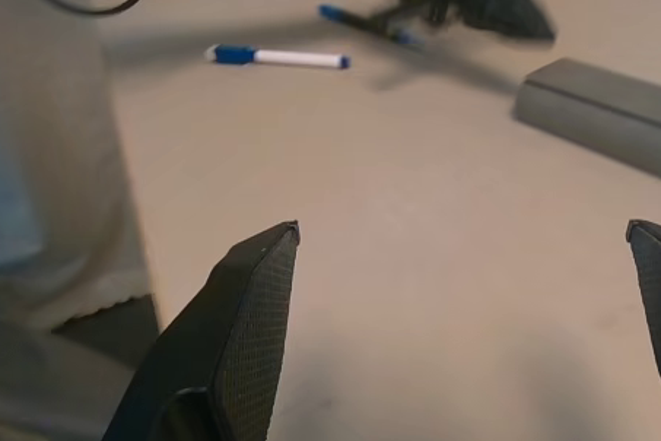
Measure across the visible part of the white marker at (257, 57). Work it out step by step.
True size ≈ 11.5 cm
Opposite edges: (206, 53), (348, 65)
Apparent size = √((348 - 206)² + (65 - 53)²) = 143 px
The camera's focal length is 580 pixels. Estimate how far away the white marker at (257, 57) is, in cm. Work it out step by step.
Depth = focal length · true size / apparent size = 580 · 11.5 / 143 = 46.6 cm
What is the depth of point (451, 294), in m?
0.25
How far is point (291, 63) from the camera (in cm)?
44.2
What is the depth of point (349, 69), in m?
0.44
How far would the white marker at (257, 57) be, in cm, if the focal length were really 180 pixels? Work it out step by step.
Depth = focal length · true size / apparent size = 180 · 11.5 / 143 = 14.5 cm
